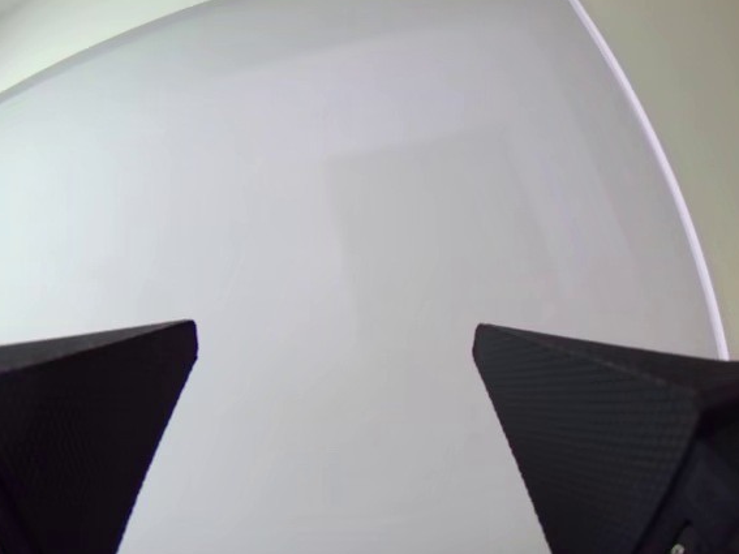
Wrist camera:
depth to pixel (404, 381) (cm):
61.0
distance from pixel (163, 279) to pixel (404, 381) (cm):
40.0
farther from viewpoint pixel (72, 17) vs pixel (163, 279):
pixel (72, 17)
